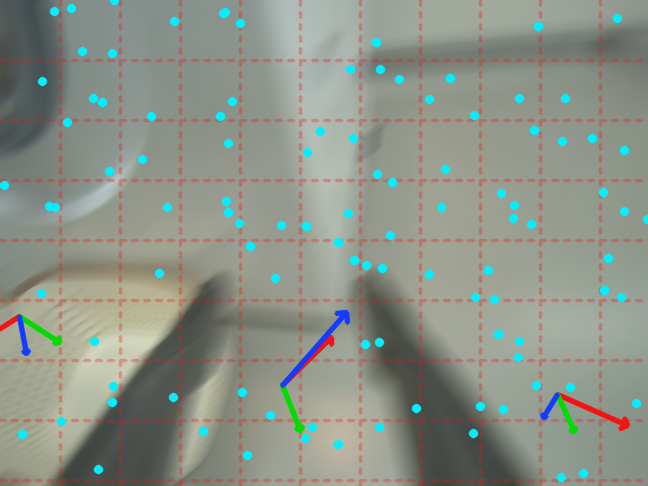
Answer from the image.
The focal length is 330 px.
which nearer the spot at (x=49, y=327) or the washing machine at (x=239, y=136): The washing machine at (x=239, y=136).
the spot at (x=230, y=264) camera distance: 0.336m.
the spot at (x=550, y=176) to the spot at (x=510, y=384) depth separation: 0.179m.
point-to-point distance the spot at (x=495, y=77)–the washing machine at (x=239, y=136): 0.756m.
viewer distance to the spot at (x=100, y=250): 0.354m.
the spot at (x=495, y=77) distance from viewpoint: 0.754m.
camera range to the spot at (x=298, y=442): 0.367m.
